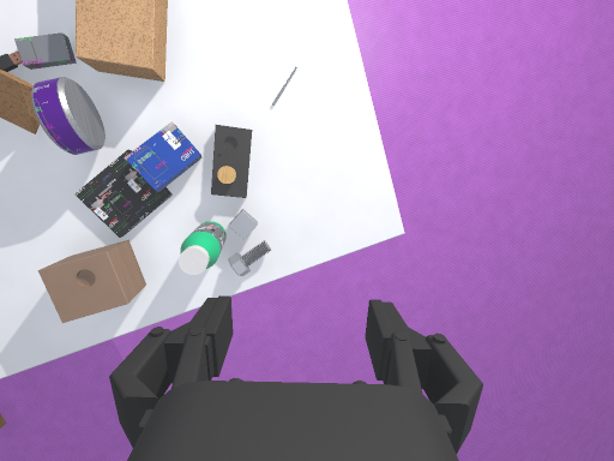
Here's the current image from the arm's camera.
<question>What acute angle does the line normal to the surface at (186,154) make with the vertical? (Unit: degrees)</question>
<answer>10</answer>
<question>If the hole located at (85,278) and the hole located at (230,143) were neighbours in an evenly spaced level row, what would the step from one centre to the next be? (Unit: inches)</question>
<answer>10</answer>
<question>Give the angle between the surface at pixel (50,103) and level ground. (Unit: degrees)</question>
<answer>9</answer>
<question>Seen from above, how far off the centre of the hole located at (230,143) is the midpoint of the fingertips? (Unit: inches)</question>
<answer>5</answer>
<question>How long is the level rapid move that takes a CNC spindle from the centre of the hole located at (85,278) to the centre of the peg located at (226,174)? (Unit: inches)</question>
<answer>8</answer>
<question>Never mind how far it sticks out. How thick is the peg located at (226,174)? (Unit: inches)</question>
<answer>1</answer>
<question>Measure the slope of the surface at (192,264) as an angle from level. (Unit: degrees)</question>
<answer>0</answer>
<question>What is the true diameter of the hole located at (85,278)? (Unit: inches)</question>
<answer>1</answer>
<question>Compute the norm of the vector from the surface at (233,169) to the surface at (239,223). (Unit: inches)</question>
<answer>3</answer>
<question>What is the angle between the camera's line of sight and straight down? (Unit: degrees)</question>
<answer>14</answer>
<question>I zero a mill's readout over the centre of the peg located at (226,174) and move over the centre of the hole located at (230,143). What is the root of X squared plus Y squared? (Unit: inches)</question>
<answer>2</answer>
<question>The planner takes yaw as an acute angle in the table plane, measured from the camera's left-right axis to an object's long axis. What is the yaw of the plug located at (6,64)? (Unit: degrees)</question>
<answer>26</answer>
